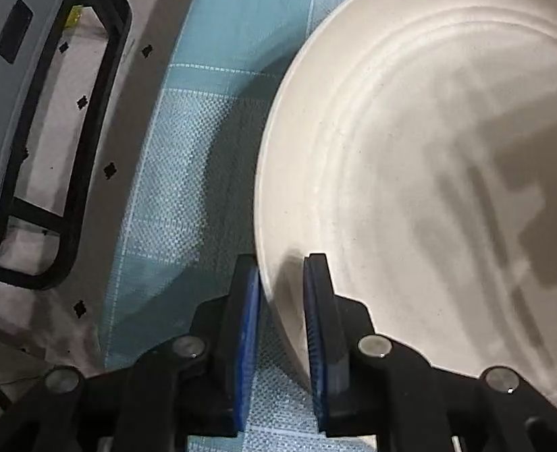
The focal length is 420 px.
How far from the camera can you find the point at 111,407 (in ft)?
0.229

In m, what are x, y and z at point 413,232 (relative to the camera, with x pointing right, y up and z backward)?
(0.048, -0.003, -0.143)

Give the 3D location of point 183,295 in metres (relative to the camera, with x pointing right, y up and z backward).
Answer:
(-0.037, -0.028, -0.158)

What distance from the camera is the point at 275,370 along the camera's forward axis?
15.2 cm

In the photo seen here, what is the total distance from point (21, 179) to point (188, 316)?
2.119 feet

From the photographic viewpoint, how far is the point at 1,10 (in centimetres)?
34.4

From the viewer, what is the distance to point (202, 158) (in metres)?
0.168

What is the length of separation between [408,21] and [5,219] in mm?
479

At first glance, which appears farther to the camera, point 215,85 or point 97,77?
point 97,77

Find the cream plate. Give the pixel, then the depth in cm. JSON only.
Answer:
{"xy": [483, 183], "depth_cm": 14.6}

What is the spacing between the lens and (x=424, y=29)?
0.144 metres

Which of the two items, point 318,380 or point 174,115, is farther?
point 174,115

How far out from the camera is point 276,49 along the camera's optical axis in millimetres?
175

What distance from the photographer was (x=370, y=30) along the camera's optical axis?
0.451 feet

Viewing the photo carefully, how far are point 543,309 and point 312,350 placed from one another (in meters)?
0.109

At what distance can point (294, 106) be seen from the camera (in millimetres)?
129

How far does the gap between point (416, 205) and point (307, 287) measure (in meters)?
0.062

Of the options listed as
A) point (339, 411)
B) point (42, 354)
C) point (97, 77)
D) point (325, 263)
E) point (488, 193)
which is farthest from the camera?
point (97, 77)
